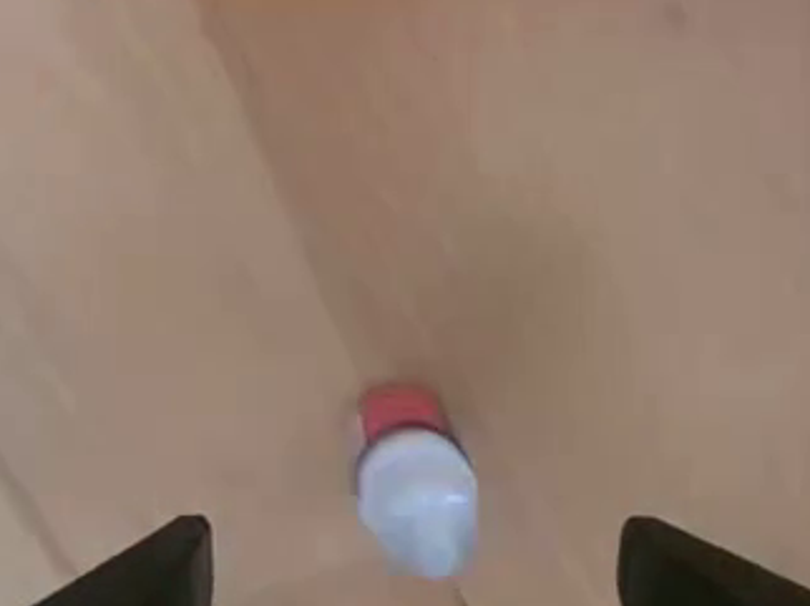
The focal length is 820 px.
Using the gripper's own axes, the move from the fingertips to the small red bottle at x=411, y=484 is 0.00 meters left, 0.01 meters up and 0.01 meters forward.
